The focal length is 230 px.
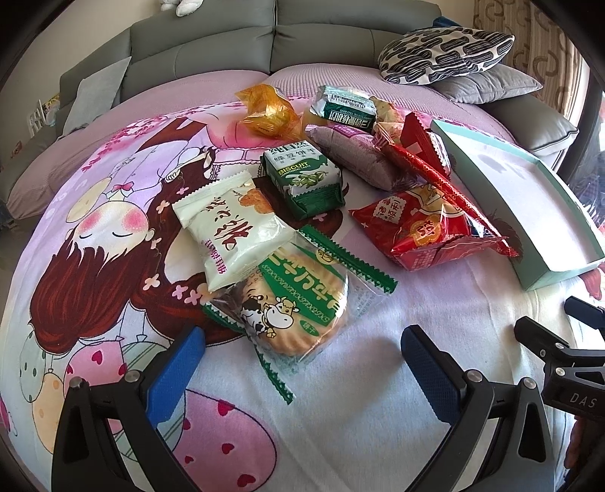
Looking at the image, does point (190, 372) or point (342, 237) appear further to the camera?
point (342, 237)

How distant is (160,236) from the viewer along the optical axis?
15.1 cm

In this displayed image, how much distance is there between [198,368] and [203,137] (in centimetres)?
23.8

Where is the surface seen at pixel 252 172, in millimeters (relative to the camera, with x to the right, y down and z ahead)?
(-43, -78, 191)

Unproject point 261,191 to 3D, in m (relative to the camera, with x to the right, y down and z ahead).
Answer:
(-0.031, -0.054, 0.176)

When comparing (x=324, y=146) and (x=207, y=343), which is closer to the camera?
(x=207, y=343)

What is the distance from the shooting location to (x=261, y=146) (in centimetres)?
21.5

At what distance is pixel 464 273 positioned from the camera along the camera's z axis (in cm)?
13.0

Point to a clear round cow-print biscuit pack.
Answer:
(295,299)

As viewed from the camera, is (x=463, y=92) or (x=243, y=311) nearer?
(x=243, y=311)

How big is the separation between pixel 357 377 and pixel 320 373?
18 mm

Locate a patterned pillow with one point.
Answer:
[442, 53]

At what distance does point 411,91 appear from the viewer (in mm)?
392

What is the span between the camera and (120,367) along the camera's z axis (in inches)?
3.61

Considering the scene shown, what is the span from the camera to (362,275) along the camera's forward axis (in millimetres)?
105

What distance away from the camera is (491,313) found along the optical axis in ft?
0.369

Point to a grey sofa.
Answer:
(204, 53)

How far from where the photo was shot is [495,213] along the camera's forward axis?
14.8cm

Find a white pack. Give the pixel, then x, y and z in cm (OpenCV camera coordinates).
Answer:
(231, 231), at (-4.0, -1.7, 12.9)

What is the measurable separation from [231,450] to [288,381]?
0.045m

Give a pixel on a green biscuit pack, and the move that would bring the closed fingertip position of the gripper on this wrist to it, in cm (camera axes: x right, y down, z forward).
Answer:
[306,182], offset (0.4, -8.5, 1.4)

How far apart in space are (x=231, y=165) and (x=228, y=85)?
21.32 inches
